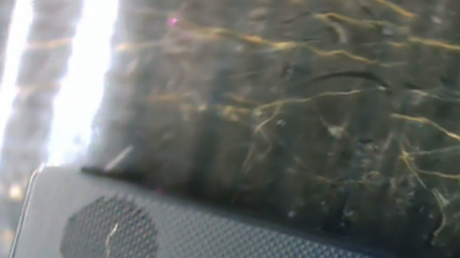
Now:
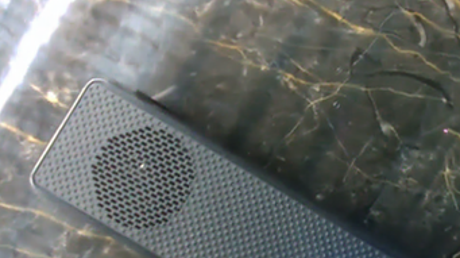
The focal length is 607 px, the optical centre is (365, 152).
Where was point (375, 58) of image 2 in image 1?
[304, 68]
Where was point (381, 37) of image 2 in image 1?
[303, 46]
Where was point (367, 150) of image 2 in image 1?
[324, 157]
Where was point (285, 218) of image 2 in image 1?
[251, 246]
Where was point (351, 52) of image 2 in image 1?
[279, 68]
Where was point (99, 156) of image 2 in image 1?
[63, 237]
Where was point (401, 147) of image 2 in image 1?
[354, 145]
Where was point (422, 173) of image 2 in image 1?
[382, 163]
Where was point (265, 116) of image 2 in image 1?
[217, 153]
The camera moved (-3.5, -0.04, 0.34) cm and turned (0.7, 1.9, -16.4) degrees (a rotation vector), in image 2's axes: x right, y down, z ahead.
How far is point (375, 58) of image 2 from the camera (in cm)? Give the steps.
In image 1: (304, 68)
Lens distortion: small
Without the rotation = (304, 68) rotated by (-0.7, -1.9, 16.4) degrees = (309, 59)
Disparity in x = 309 − 375 = -66 px
Pixels from centre = 309 − 365 = -56 px
Depth = (focal length × move right − pixels from centre × move ahead) / disparity = (607 × (-3.5) − (-56) × 0.34) / (-66) = (-2124.5 − (-19.04)) / (-66) = -2105.46 / (-66) = 31.9 cm
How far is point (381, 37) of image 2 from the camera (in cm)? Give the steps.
In image 1: (303, 46)
Lens distortion: small
Without the rotation = (303, 46) rotated by (-0.7, -1.9, 16.4) degrees = (315, 37)
Disparity in x = 315 − 381 = -66 px
Pixels from centre = 315 − 365 = -50 px
Depth = (focal length × move right − pixels from centre × move ahead) / disparity = (607 × (-3.5) − (-50) × 0.34) / (-66) = (-2124.5 − (-17)) / (-66) = -2107.5 / (-66) = 31.9 cm
